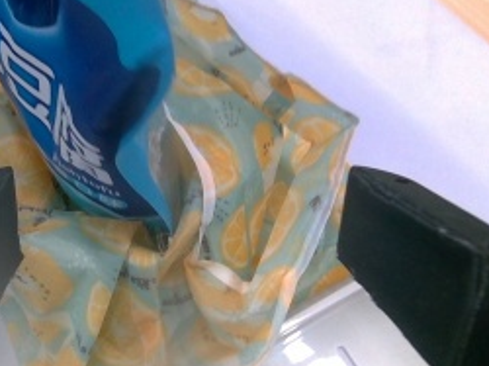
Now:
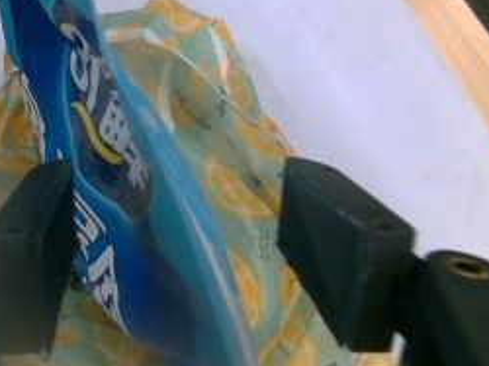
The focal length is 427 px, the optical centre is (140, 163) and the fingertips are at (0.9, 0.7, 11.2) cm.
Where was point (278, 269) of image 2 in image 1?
[248, 133]
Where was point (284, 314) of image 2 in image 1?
[265, 176]
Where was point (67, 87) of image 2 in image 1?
out of view
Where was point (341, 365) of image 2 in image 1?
[323, 194]
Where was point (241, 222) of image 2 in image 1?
[203, 99]
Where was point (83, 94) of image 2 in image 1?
out of view
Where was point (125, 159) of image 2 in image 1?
out of view
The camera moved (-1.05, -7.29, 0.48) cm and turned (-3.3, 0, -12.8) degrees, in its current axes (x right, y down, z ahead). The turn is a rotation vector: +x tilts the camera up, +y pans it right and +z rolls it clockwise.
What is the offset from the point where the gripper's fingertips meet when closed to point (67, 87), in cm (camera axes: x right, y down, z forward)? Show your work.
Match in image 1: out of view, so can't triangulate
Depth ~ 13.6 cm
Right of the camera = (x - centre x) * depth / focal length = (67 - 140) * 13.6 / 427 = -2.3 cm
Down from the camera = (y - centre y) * depth / focal length = (87 - 163) * 13.6 / 427 = -2.4 cm
From the fingertips = (right, down, depth) - fingertips = (-2.3, -2.4, 13.6) - (0.9, 0.7, 11.2) = (-3.2, -3.1, 2.4) cm
Between the fingers? no
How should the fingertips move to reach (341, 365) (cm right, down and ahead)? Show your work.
Match in image 1: (323, 194)
Lens distortion: small
With the camera's turn undone = (323, 194) rotated by (3.3, 0, 12.8) degrees = (313, 209)
Disparity in y = 209 - 365 = -156 px
Pixels from centre = 209 - 163 = 46 px
Depth = (focal length * move down - pixels from centre * move ahead) / disparity = (427 * (-7.29) - 46 * 0.48) / (-156) = (-3112.83 - 22.08) / (-156) = -3134.91 / (-156) = 20.1 cm
Right of the camera ~ 9.6 cm
Down from the camera ~ 9.6 cm
From the fingertips = (right, down, depth) - fingertips = (9.6, 9.6, 20.1) - (0.9, 0.7, 11.2) = (8.7, 8.9, 8.9) cm
Between the fingers? no
